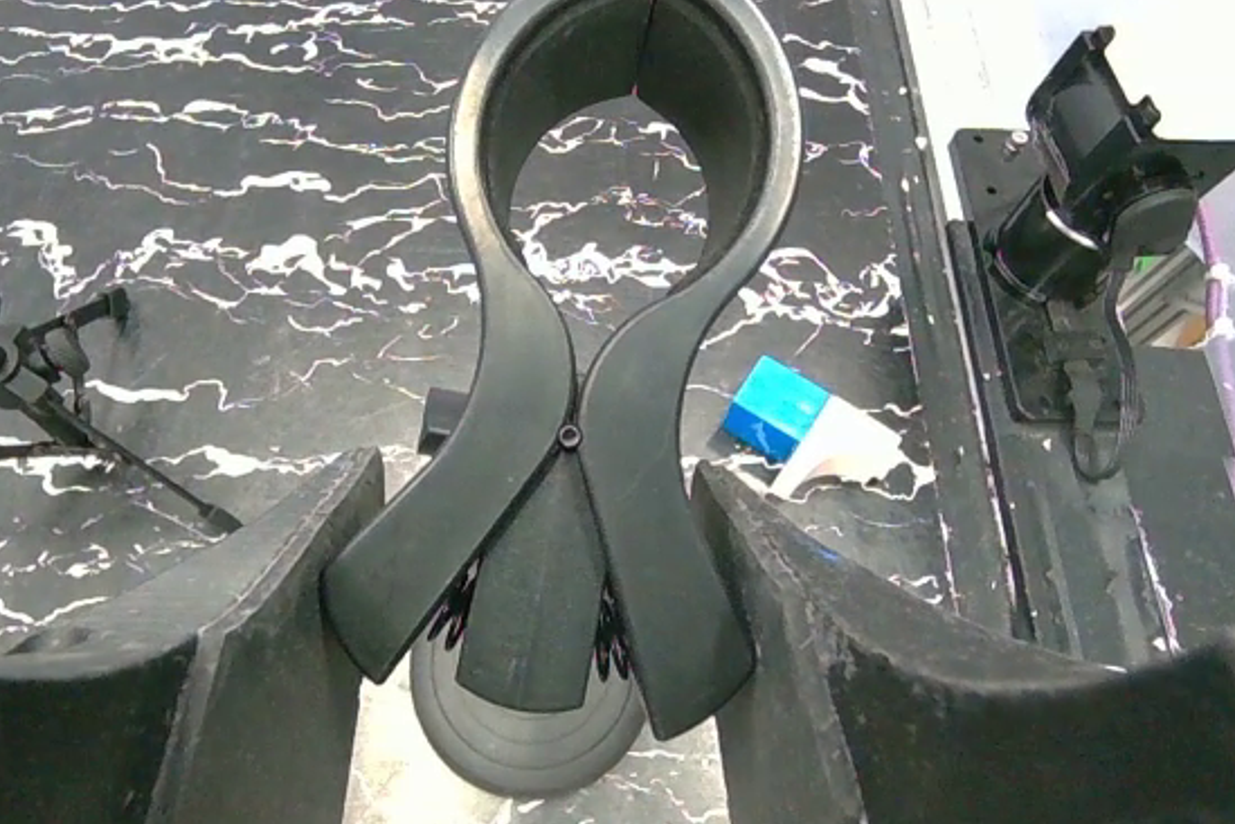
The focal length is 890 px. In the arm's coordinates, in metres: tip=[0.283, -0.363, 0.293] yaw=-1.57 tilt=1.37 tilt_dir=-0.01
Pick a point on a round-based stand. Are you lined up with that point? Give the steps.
Round-based stand: at (514, 753)
Spot straight below the gripper: (539, 479)
Error right in the picture ≈ -0.009 m
Error up in the picture ≈ -0.018 m
Picture right, in the arm's axes = (cos(yaw), sin(yaw)) = (cos(-1.57), sin(-1.57)) = (0.001, -1.000)
Picture up, in the arm's axes = (-sin(yaw), cos(yaw)) = (1.000, 0.001)
Move = error right × picture right + error up × picture up = -0.009 × (0.001, -1.000) + (-0.018) × (1.000, 0.001) = (-0.018, 0.009) m
Goal = tip + move = (0.283, -0.363) + (-0.018, 0.009) = (0.265, -0.354) m
Length of the move = √((-0.018)² + 0.009²) = 0.02012 m
Lined up (within 0.02 m)? 0.02012 ≥ 0.02, so no
